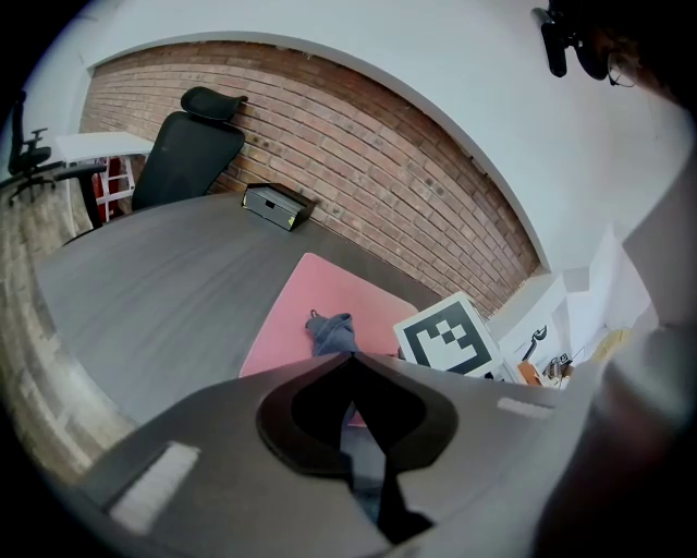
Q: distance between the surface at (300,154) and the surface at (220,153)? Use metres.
Just about 0.342 metres.

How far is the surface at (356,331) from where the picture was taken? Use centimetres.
About 32.8 centimetres.

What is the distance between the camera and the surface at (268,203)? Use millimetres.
About 480 millimetres.

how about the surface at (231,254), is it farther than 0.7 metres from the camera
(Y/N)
N.

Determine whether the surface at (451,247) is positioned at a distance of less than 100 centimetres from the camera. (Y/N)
Y.

